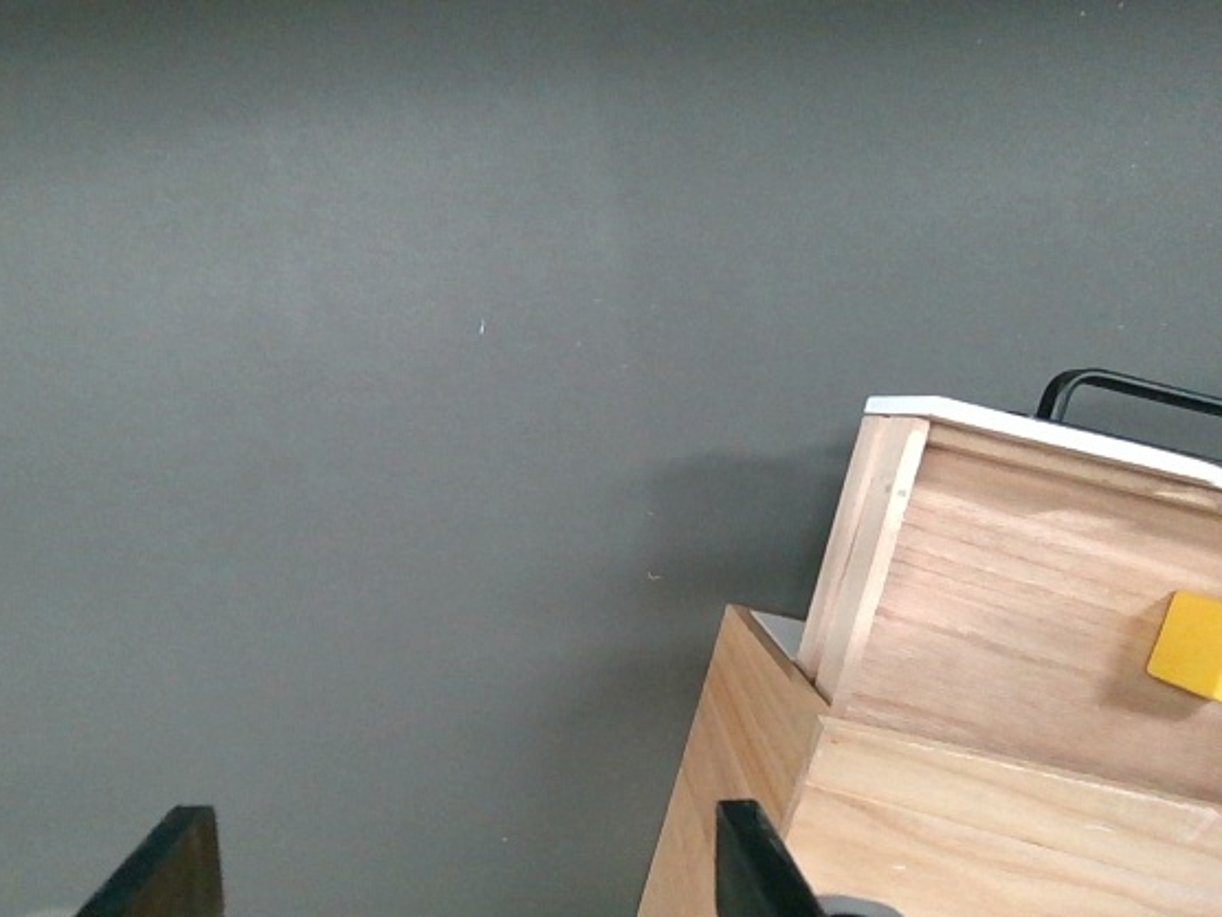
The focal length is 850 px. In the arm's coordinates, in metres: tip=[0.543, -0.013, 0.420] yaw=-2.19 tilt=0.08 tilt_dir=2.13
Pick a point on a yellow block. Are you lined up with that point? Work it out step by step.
Yellow block: at (1185, 660)
Spot straight below the gripper: (531, 523)
Gap right in the picture ~ 0.338 m
Gap up in the picture ~ -0.050 m
Picture right, in the arm's axes = (cos(yaw), sin(yaw)) = (cos(-2.19), sin(-2.19)) = (-0.580, -0.814)
Picture up, in the arm's axes = (-sin(yaw), cos(yaw)) = (0.814, -0.580)
Move = gap right * picture right + gap up * picture up = 0.338 * (-0.580, -0.814) + (-0.050) * (0.814, -0.580) = (-0.237, -0.246) m
New position = tip + move = (0.543, -0.013) + (-0.237, -0.246) = (0.306, -0.259) m
Length of the move = sqrt((-0.237)**2 + (-0.246)**2) = 0.342 m
Lined up (within 0.02 m)? 0.342 >= 0.02, so no
